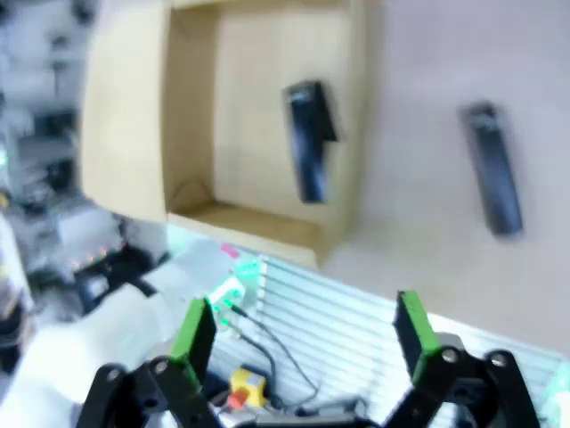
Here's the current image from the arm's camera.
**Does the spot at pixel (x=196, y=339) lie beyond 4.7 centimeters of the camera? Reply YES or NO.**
YES.

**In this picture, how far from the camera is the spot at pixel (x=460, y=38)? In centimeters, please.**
22.3 centimeters.

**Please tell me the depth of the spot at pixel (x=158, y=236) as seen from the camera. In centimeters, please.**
203.5 centimeters.

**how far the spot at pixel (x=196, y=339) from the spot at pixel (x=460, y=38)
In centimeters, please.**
29.8 centimeters.

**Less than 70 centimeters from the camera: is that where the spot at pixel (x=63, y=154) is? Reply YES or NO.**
NO.

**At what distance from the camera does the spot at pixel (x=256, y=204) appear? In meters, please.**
0.380 meters.

